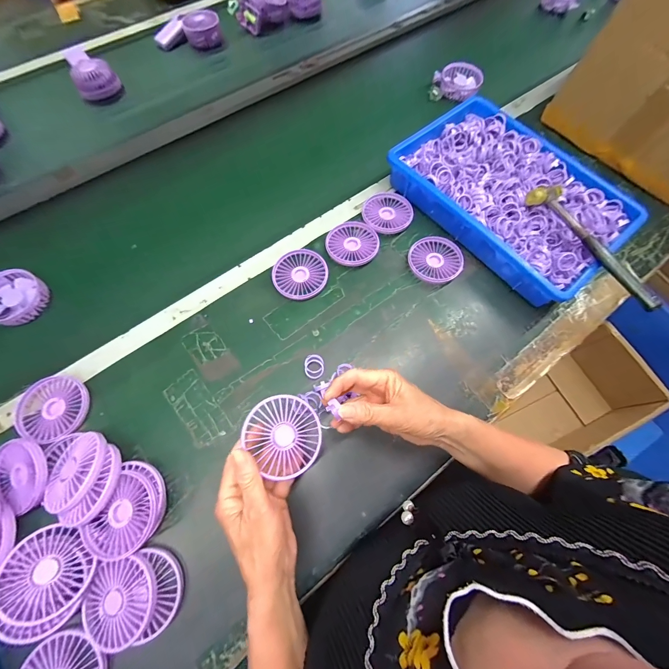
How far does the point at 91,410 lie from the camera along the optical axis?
415mm

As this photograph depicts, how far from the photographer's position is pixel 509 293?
0.49 meters

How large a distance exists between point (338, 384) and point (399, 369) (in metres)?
0.15

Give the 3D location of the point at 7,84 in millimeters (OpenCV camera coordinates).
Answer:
(-730, -558, 675)

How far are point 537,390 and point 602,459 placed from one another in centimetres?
22.3

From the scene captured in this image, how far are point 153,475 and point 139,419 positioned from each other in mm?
88

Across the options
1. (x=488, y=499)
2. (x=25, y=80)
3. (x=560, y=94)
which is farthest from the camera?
(x=25, y=80)

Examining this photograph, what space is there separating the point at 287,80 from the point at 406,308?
0.63 meters

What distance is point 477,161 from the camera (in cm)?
54.2

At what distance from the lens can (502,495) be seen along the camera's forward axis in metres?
0.34

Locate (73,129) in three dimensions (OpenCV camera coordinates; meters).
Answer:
(-0.579, -0.456, 0.672)

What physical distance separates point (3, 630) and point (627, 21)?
3.763ft

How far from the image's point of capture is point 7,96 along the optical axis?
0.67 meters

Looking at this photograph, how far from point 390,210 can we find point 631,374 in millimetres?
713

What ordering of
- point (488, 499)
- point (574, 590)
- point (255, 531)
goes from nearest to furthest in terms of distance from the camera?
point (574, 590), point (255, 531), point (488, 499)

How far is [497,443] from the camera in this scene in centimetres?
33.3

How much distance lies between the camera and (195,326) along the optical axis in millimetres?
458

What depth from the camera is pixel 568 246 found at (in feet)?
1.57

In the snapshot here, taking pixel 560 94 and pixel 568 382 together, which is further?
pixel 568 382

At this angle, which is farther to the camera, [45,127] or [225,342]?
[45,127]

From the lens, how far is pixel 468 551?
0.772 ft

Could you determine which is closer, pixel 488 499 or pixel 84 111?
pixel 488 499

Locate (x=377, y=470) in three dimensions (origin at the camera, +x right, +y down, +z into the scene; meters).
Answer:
(0.058, 0.184, 0.410)
